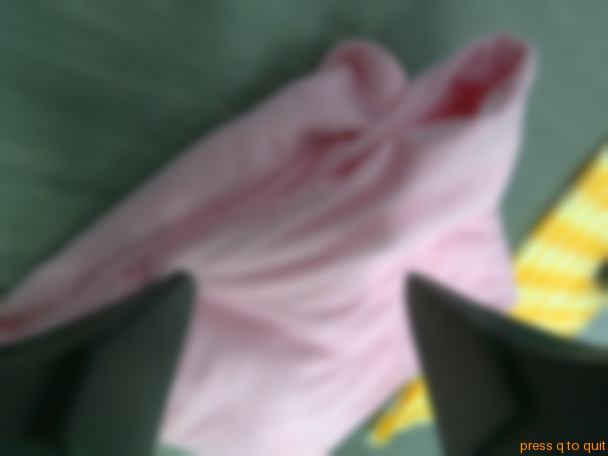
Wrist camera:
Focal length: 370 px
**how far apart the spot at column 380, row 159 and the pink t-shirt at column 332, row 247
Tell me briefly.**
~0.039 m

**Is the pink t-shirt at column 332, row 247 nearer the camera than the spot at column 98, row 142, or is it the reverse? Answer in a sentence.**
It looks like the spot at column 98, row 142 is nearer.

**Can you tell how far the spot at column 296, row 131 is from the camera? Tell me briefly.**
0.128 m.

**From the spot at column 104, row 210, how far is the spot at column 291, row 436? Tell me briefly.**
Close to 0.163 m.

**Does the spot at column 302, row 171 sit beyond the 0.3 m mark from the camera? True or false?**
false

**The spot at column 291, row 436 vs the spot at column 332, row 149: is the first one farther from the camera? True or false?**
true

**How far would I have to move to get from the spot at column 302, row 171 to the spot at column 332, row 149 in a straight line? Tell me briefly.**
Estimated: 0.013 m.

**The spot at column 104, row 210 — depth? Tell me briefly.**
Somewhere near 0.124 m.

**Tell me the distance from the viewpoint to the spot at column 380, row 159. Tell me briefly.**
Somewhere near 0.134 m.

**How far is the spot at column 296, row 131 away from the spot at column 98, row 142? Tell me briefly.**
Estimated: 0.062 m.

